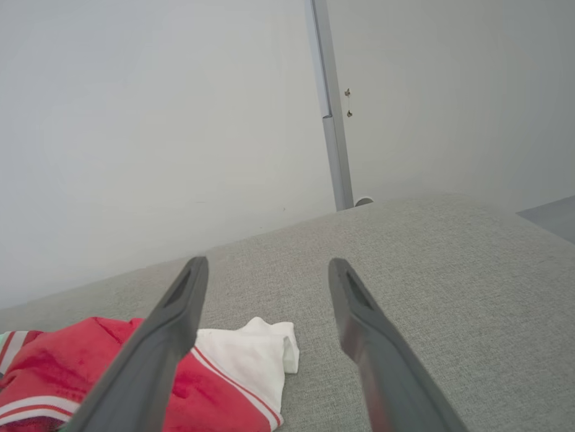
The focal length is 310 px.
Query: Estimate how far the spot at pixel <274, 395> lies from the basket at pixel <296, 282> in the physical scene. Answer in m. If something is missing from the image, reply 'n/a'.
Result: n/a
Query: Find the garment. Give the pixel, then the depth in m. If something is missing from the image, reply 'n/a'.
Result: <215, 387>, 0.181 m
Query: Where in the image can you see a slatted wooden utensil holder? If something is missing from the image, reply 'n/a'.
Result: n/a
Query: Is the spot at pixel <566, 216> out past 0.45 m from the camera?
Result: yes
